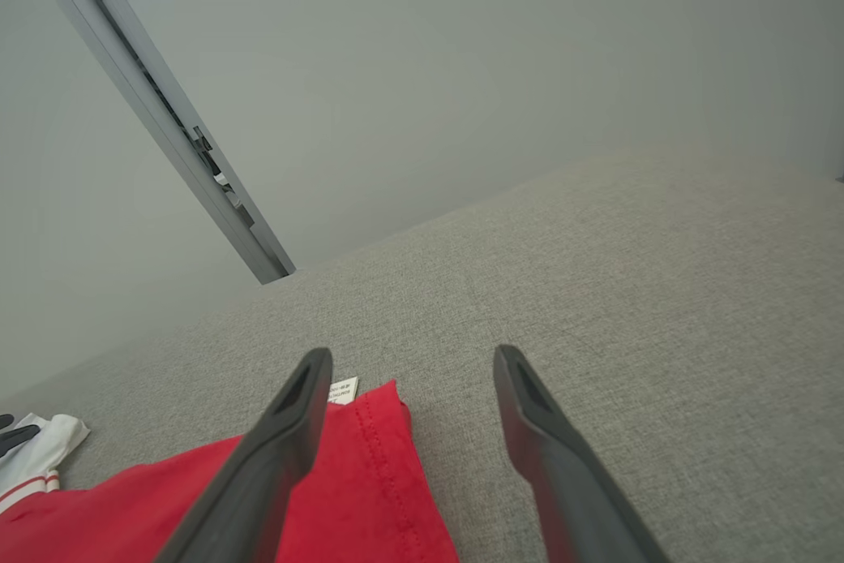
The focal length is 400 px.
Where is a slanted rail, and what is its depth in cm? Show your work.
Position in the image: (188, 153)
Opposite edges: (159, 147), (201, 119)
Size in pixels = √((201 - 159)² + (147 - 119)²) = 50 px
True size ≈ 7.3 cm
Depth = focal length × true size / size in pixels = 400 × 7.3 / 50 = 58.4 cm
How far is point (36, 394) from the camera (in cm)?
39.3
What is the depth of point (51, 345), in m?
0.727
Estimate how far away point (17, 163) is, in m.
0.555
